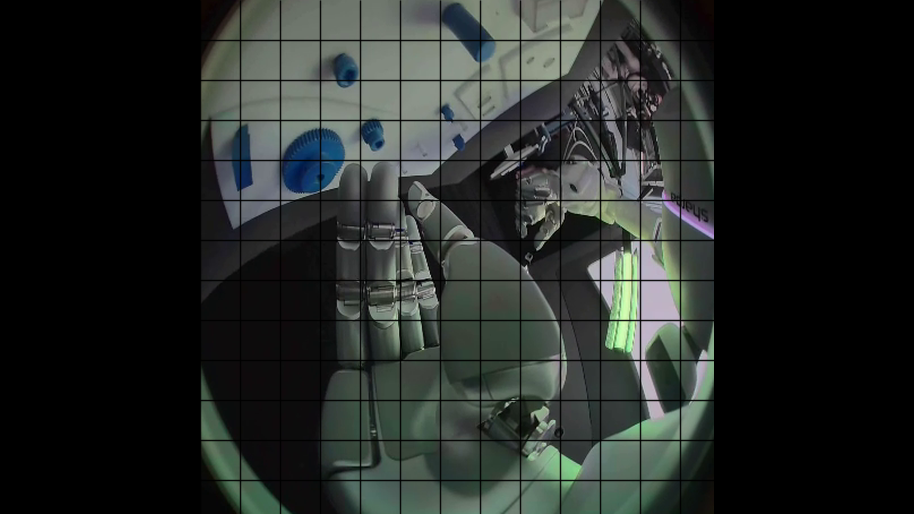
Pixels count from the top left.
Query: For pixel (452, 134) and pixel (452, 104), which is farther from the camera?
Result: Pixel (452, 134).
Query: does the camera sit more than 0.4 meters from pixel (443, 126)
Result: Nope.
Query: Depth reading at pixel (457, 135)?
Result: 0.259 meters.
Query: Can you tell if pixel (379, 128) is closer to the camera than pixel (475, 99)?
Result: Yep.
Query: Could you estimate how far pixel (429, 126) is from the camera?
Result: 0.182 meters.
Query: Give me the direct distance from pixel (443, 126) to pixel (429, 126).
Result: 0.034 meters.
